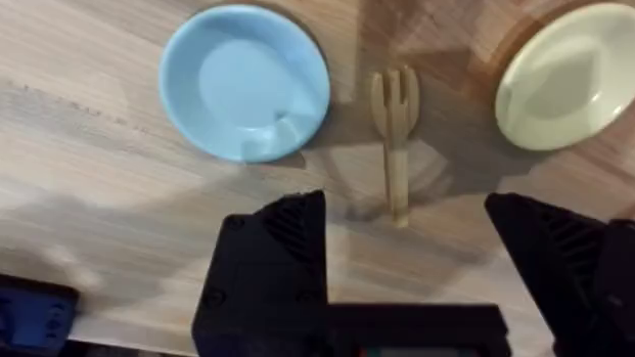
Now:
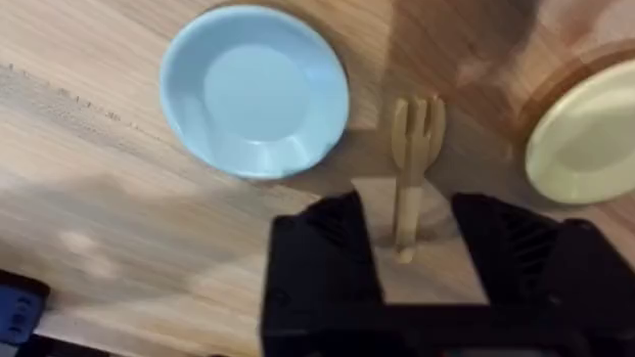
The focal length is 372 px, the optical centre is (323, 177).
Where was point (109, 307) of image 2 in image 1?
[136, 305]
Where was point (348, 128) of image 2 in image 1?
[332, 104]
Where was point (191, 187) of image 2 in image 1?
[198, 179]
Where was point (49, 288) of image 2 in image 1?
[79, 293]
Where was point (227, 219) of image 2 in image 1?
[234, 205]
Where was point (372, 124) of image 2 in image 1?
[353, 98]
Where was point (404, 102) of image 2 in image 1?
[379, 76]
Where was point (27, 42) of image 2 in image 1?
[38, 63]
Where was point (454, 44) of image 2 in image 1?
[416, 17]
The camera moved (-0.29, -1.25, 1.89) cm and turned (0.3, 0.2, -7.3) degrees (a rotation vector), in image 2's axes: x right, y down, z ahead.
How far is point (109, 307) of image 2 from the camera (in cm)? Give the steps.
Same point in image 1: (136, 305)
Lens distortion: small
With the camera's turn undone = (136, 305) rotated by (-0.3, -0.2, 7.3) degrees = (119, 282)
Parallax in y = 282 - 307 = -25 px
Pixels from centre = 282 - 177 = 105 px
Depth = (focal length * move down - pixels from centre * move ahead) / parallax = (372 * (-1.25) - 105 * 1.89) / (-25) = (-465 - 198.45) / (-25) = -663.45 / (-25) = 26.5 cm
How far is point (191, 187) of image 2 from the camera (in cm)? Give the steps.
Same point in image 1: (198, 179)
Lens distortion: small
With the camera's turn undone = (198, 179) rotated by (-0.3, -0.2, 7.3) degrees = (197, 165)
Parallax in y = 165 - 187 = -22 px
Pixels from centre = 165 - 177 = -12 px
Depth = (focal length * move down - pixels from centre * move ahead) / parallax = (372 * (-1.25) - (-12) * 1.89) / (-22) = (-465 - (-22.68)) / (-22) = -442.32 / (-22) = 20.1 cm
